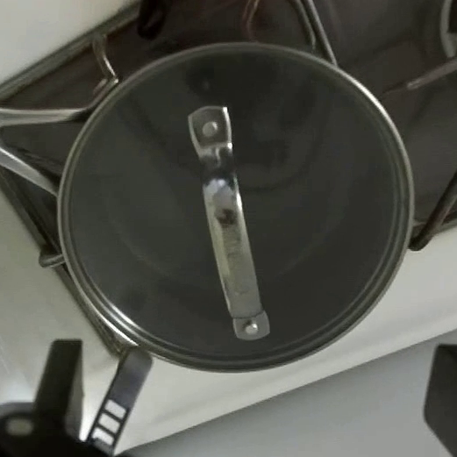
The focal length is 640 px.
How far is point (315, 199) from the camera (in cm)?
31.8
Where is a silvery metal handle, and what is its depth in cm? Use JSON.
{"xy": [210, 122], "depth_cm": 28.1}
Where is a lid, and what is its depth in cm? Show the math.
Pixel: (315, 153)
Opposite edges: (60, 206), (410, 206)
Size in the image = 410 − 60 = 350 px
Real size ≈ 16.7 cm
Depth = focal length × real size ÷ size in the image = 640 × 16.7 ÷ 350 = 30.5 cm
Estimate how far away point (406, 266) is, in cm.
44.4
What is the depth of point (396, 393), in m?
0.47
